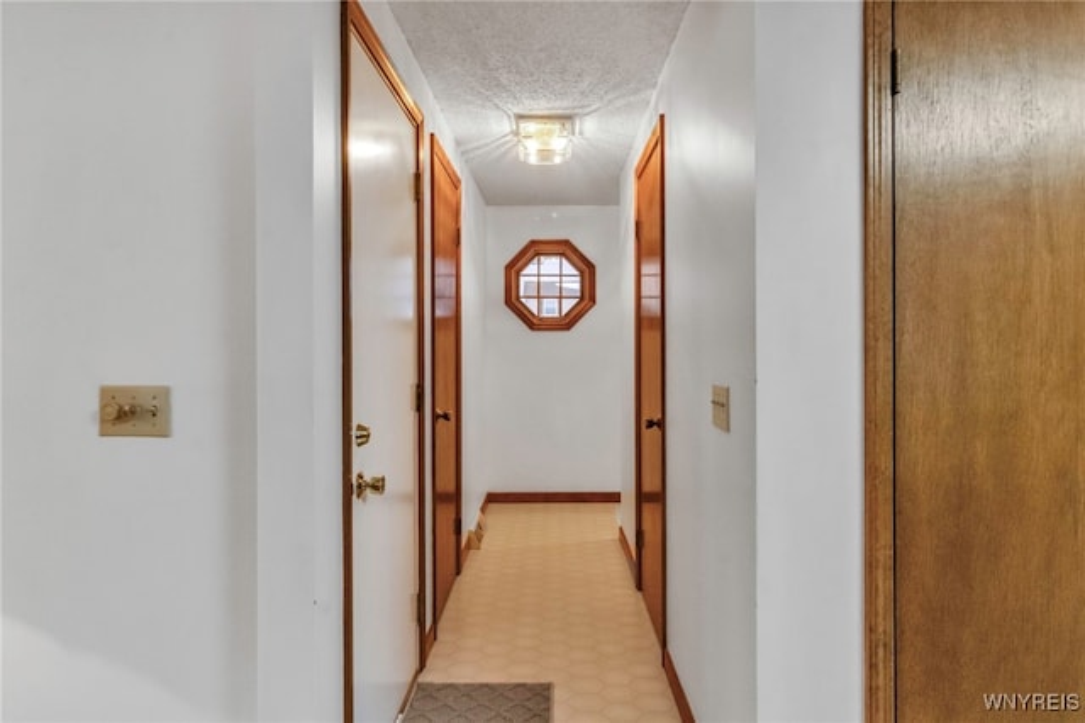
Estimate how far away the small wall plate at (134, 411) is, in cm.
147.8
